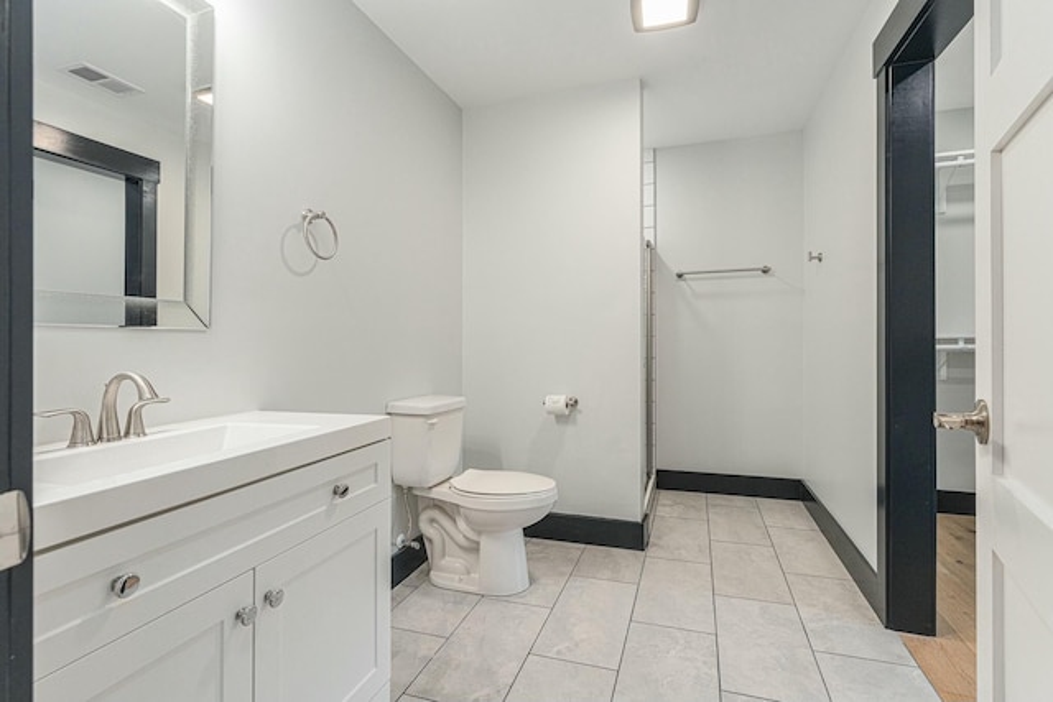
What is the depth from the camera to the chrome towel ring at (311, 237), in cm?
175.5
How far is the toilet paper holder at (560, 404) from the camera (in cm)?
269.0
